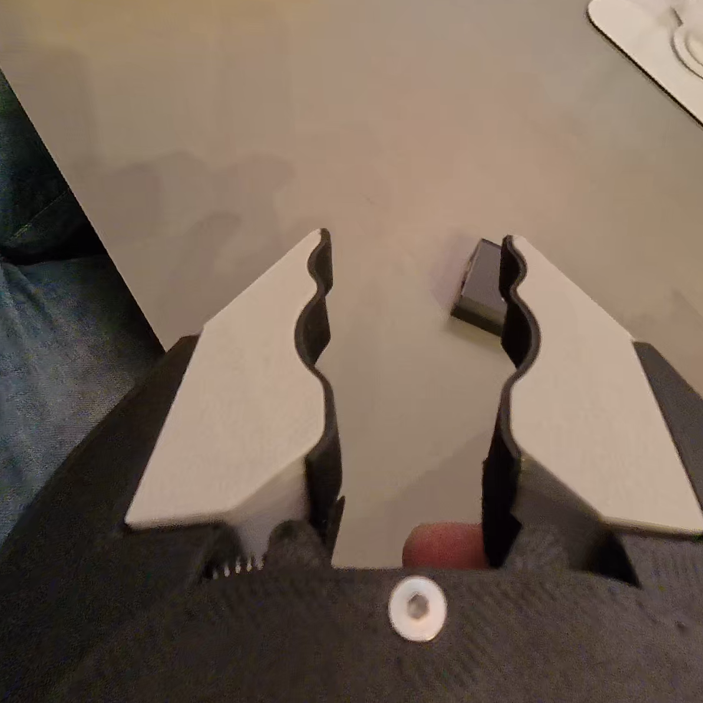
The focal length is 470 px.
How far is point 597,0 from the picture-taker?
0.389 metres

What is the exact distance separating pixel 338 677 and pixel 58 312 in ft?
1.049

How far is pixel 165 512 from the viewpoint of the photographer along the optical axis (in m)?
0.070

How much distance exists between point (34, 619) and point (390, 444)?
0.675ft

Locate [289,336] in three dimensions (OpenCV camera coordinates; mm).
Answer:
(-11, -4, 95)

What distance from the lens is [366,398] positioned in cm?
26.5

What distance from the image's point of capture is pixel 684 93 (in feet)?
1.177

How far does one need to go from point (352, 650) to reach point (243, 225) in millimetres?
271

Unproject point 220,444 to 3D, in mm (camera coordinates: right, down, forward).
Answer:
(-19, 13, 78)

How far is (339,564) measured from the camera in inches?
9.53

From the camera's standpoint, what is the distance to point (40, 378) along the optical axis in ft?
0.962

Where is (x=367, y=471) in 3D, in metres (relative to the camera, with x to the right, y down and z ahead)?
(0.011, 0.058, 0.255)

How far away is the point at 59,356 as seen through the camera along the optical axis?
301mm

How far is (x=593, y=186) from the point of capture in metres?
0.323

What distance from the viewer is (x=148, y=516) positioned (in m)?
0.070
